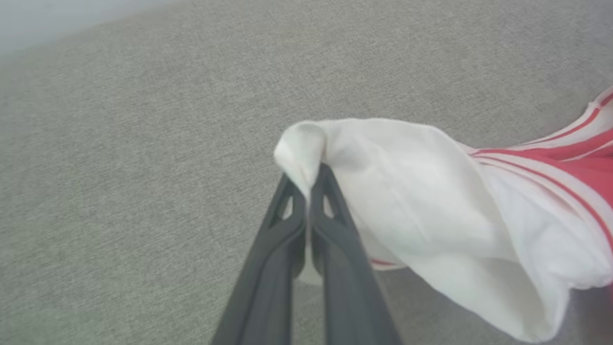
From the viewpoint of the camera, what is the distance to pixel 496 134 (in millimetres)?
224

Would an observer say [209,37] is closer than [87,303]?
No

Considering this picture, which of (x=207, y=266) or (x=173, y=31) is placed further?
(x=173, y=31)

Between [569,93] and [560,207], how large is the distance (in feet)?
0.615

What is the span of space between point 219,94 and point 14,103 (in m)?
0.156

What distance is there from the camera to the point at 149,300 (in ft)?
0.585

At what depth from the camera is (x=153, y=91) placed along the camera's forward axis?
24.8cm

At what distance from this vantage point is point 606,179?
0.121 metres

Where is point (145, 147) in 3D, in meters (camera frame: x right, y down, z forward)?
(-0.105, -0.016, 0.222)

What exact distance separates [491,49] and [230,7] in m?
0.230

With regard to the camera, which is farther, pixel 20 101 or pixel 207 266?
pixel 20 101

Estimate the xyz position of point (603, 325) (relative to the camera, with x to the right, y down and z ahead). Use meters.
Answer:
(0.162, 0.085, 0.177)

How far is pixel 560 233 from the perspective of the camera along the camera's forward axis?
0.345 feet

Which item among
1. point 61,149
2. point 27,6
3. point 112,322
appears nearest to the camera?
point 112,322

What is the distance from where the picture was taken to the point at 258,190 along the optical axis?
20.6cm

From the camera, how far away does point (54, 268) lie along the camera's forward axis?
186mm

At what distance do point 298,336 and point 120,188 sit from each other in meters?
0.135

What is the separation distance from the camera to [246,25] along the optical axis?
0.936 feet

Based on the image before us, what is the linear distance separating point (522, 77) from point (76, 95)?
1.112 ft

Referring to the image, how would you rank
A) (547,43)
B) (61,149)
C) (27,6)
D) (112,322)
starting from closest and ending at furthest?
1. (112,322)
2. (61,149)
3. (547,43)
4. (27,6)

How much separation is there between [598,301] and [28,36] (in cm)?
64.4

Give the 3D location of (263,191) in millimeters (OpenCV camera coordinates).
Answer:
(-26, 11, 205)

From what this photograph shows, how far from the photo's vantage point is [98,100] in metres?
0.246
